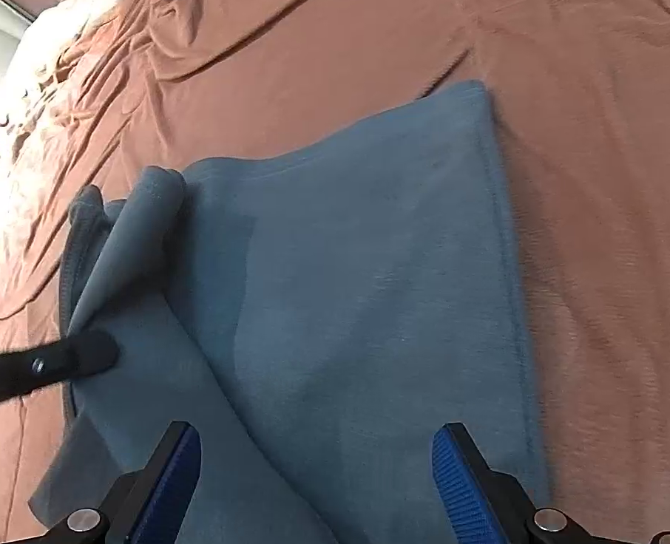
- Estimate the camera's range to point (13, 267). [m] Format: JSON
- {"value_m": 0.604}
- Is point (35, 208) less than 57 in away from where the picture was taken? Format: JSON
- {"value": true}
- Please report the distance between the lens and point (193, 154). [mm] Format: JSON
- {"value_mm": 417}
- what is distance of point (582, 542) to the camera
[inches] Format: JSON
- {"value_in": 2.5}
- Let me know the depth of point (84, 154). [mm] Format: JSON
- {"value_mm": 593}
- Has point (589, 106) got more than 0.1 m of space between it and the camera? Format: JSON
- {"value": true}
